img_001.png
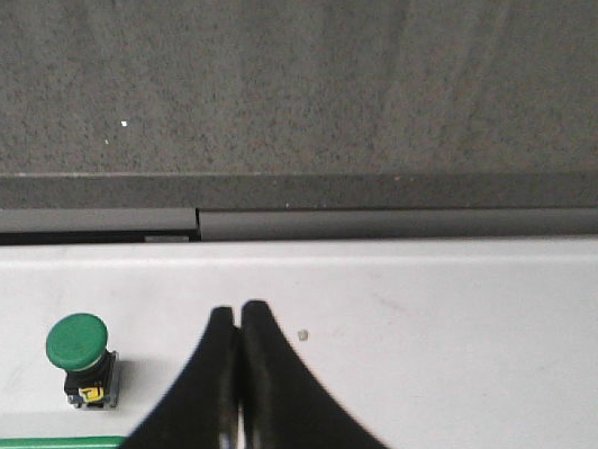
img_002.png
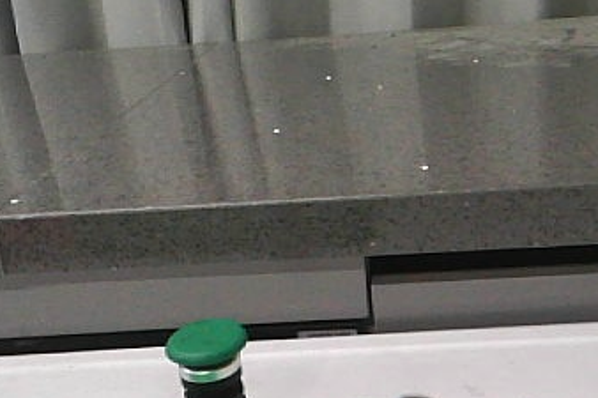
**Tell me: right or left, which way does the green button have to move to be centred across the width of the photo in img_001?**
right

